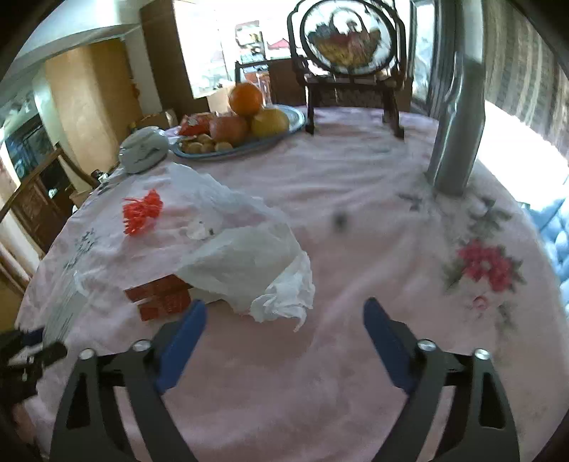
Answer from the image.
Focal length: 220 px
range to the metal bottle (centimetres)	20
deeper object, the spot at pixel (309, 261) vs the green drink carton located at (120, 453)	not in this picture
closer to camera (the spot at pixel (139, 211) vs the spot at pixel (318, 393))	spot at pixel (318, 393)
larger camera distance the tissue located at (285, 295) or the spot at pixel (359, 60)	spot at pixel (359, 60)
